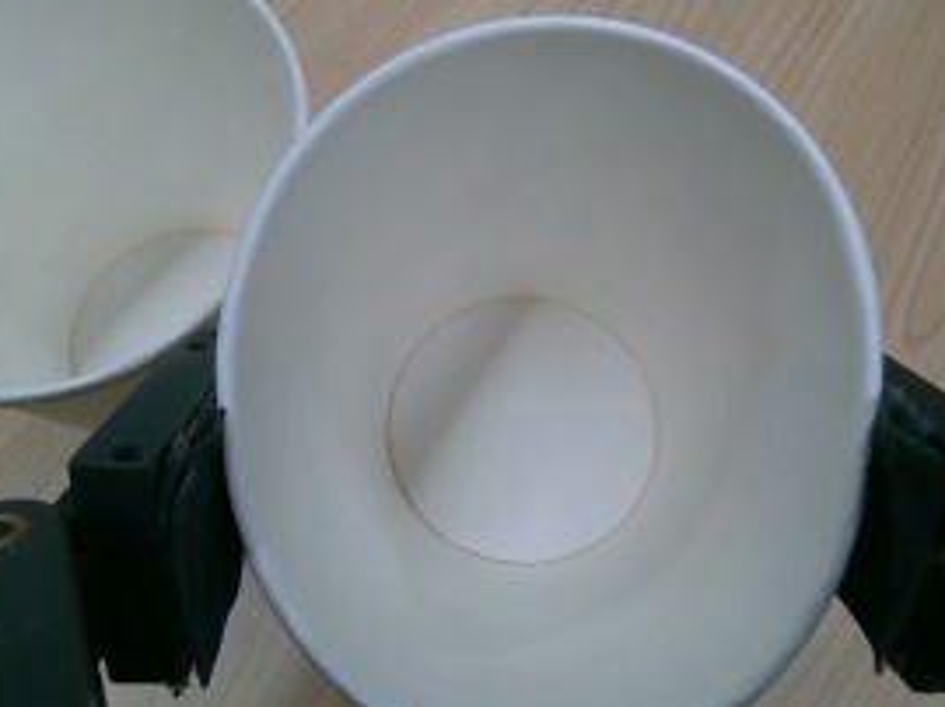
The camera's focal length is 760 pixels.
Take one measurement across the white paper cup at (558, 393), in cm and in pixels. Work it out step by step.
Physical size ≈ 7.0 cm
Opposite edges: (225, 393), (876, 393)
Size in the image = 876 - 225 = 651 px
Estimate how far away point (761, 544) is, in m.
0.088
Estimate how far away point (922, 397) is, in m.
0.079
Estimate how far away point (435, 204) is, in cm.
10.8
